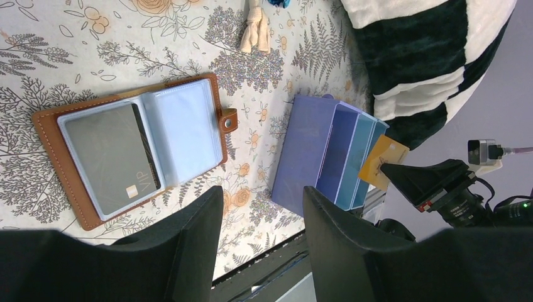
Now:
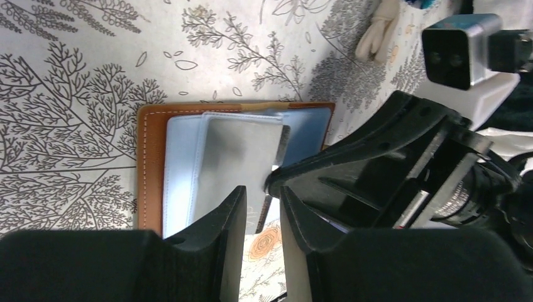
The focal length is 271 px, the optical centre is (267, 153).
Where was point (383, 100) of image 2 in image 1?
[290, 79]
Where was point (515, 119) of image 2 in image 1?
[411, 72]
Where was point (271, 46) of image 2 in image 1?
[167, 56]
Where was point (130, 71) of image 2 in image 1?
[72, 86]
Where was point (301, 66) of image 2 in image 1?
[197, 65]
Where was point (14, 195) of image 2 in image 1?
[18, 169]
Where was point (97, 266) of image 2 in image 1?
on the gripper
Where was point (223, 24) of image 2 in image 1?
[126, 49]
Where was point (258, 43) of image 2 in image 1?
[156, 56]
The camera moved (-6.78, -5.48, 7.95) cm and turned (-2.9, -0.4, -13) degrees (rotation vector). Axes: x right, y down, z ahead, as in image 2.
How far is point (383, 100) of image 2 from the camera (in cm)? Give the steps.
In image 1: (290, 79)
Lens distortion: small
With the camera's turn undone = (290, 79) rotated by (2.9, 0.4, 13) degrees = (310, 72)
Disparity in x = 310 − 383 = -73 px
Pixels from centre = 310 − 267 = 43 px
Depth = (focal length × move right − pixels from centre × move ahead) / disparity = (271 × (-6.78) − 43 × 7.95) / (-73) = (-1837.38 − 341.85) / (-73) = -2179.23 / (-73) = 29.9 cm
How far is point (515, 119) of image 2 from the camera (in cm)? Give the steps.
In image 1: (411, 72)
Lens distortion: small
With the camera's turn undone = (411, 72) rotated by (2.9, 0.4, 13) degrees = (432, 92)
Disparity in x = 432 − 515 = -83 px
Pixels from centre = 432 − 267 = 165 px
Depth = (focal length × move right − pixels from centre × move ahead) / disparity = (271 × (-6.78) − 165 × 7.95) / (-83) = (-1837.38 − 1311.75) / (-83) = -3149.13 / (-83) = 37.9 cm
